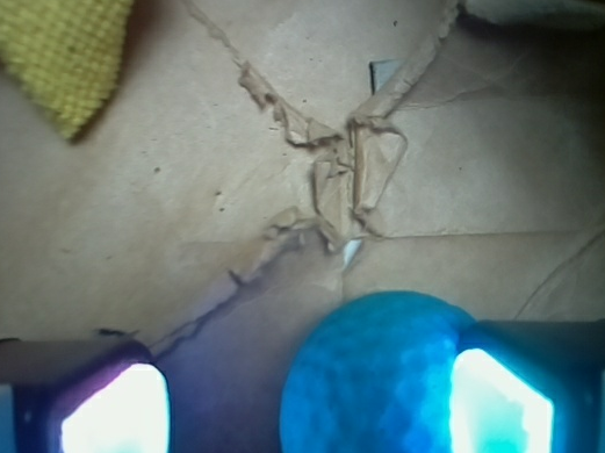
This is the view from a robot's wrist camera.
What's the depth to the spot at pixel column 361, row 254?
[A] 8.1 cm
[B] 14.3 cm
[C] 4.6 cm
[A]
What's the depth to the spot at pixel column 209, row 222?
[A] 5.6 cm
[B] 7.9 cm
[B]
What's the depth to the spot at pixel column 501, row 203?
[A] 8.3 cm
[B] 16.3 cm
[A]
